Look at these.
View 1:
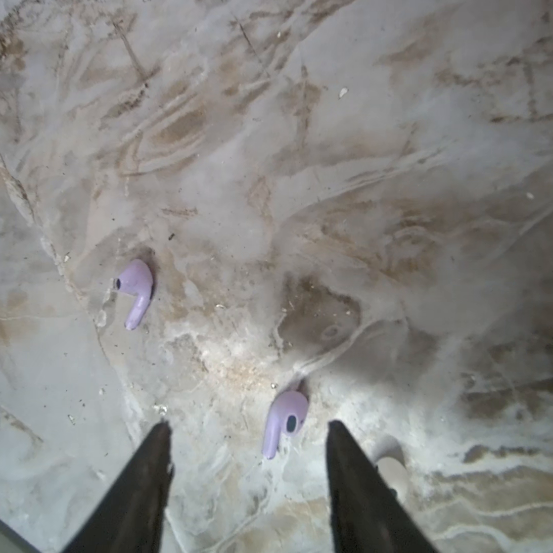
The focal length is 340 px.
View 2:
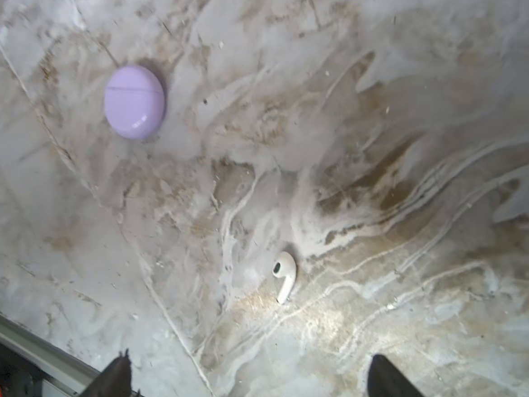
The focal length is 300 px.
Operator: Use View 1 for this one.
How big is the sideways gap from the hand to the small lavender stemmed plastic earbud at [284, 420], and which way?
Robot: right: 1.7 cm
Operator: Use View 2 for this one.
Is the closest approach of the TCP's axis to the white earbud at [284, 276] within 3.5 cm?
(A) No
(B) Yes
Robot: (A) No
